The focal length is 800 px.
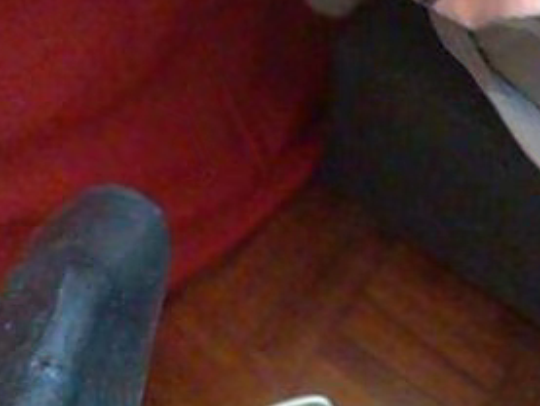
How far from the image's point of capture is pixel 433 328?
602 millimetres

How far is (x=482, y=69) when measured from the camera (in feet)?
1.267

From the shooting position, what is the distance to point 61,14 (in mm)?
371

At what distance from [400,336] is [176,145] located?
23.6 centimetres

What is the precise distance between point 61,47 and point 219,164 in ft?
0.589

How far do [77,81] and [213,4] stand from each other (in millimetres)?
93

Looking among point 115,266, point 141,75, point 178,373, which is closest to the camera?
point 115,266

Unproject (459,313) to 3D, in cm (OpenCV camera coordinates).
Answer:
(14.7, 8.6, 60.5)

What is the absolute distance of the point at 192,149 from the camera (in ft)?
1.680

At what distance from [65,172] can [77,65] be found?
0.222ft

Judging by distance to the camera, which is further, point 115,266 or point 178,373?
point 178,373

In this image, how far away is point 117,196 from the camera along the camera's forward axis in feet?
0.314

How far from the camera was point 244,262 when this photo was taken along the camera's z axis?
0.625m

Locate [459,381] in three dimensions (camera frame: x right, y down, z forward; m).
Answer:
(0.142, 0.135, 0.587)

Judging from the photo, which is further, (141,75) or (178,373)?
(178,373)

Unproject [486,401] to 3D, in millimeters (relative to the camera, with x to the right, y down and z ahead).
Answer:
(162, 149, 582)

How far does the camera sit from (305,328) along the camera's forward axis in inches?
23.84

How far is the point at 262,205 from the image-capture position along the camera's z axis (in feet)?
1.963

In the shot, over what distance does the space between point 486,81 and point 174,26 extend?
0.170 meters

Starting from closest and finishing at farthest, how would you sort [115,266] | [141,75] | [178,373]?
[115,266] → [141,75] → [178,373]

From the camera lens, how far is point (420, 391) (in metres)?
0.586
